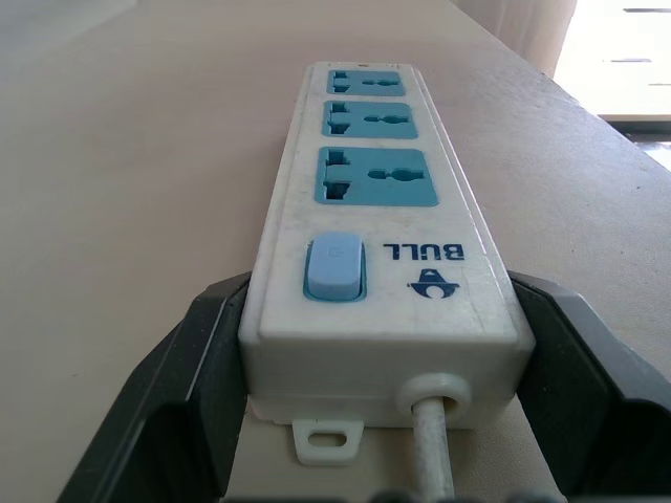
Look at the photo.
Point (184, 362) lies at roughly 2.6in from the camera.
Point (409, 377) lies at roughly 3.3in from the camera.
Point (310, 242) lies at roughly 3.7in from the camera.
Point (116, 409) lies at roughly 2.4in from the camera.
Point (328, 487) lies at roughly 3.5in from the camera.
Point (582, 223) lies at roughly 6.3in from the camera.
